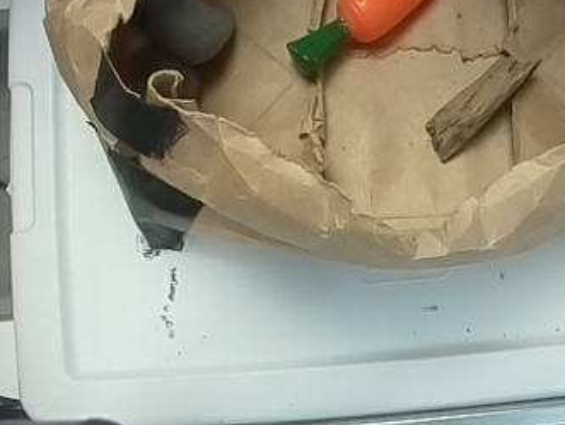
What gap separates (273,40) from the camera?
0.31m

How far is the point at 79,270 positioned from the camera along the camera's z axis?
296 millimetres

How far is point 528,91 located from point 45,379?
290 millimetres

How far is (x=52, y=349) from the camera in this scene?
0.954 ft

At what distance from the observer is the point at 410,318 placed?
27.5 cm

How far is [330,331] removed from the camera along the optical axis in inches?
10.94

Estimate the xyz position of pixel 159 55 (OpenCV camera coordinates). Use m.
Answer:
(-0.061, -0.078, 0.291)

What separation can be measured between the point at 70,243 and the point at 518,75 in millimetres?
245

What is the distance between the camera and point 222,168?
0.18m

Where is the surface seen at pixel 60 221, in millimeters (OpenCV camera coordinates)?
(-115, 4, 302)

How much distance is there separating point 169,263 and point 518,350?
0.595 ft

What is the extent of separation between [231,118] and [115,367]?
0.14 metres

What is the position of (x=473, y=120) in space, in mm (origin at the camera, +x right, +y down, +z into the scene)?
(95, -47, 278)

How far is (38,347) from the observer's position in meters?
0.29

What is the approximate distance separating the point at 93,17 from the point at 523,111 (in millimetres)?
208

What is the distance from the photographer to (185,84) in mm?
297

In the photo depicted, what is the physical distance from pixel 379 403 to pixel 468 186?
119 mm

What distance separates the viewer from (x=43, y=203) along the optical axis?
30.4 centimetres
